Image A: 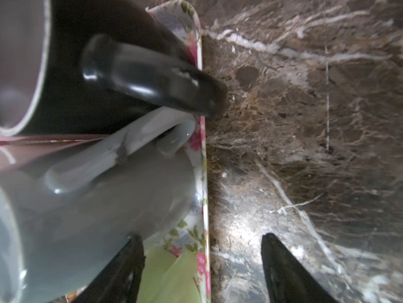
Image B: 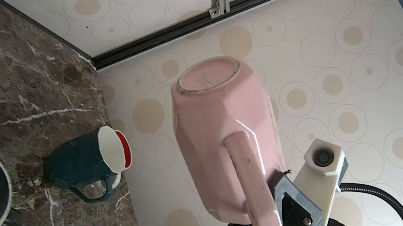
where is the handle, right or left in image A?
Left
